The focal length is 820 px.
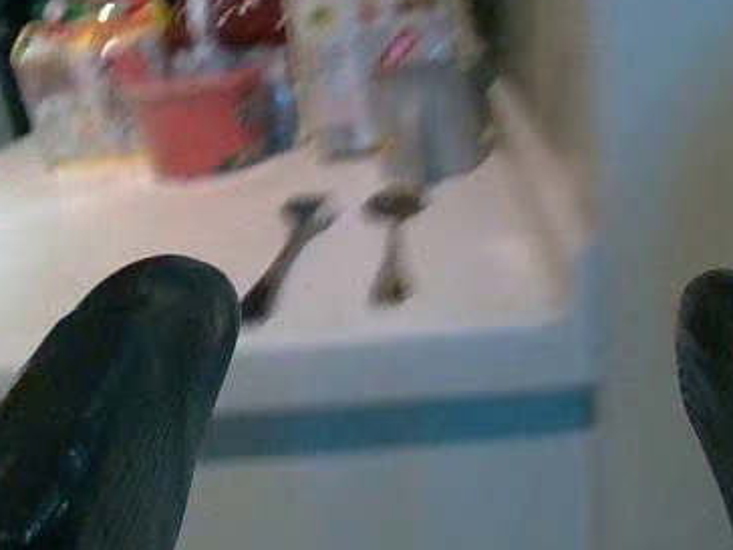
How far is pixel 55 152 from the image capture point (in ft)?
2.514

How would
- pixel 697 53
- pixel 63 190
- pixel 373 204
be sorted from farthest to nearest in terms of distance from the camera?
1. pixel 63 190
2. pixel 373 204
3. pixel 697 53

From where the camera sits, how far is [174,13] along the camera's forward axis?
770mm

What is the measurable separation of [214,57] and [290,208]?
263mm

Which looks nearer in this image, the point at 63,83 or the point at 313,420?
the point at 313,420

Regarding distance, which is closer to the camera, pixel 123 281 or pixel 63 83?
pixel 123 281

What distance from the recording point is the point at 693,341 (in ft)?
0.321

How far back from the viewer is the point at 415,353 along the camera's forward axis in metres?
0.369

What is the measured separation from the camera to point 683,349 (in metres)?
0.101

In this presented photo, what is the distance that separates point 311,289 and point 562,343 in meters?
0.140

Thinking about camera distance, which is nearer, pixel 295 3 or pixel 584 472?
pixel 584 472

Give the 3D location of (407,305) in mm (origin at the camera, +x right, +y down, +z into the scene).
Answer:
(20, 15, 399)

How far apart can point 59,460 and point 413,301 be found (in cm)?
34.3

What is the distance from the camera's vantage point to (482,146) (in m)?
0.580

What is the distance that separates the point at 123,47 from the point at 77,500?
0.748 metres

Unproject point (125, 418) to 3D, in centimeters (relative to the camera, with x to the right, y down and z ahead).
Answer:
(-2.0, 1.2, 7.1)

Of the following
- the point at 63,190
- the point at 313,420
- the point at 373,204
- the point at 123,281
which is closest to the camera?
the point at 123,281

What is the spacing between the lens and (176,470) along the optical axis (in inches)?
3.36

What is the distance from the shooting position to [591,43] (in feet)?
1.017

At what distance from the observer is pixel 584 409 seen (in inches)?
15.02

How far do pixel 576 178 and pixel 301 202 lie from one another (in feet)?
0.790

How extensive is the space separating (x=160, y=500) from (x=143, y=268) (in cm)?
2.7

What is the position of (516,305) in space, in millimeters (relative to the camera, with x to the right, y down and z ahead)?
(69, 14, 378)
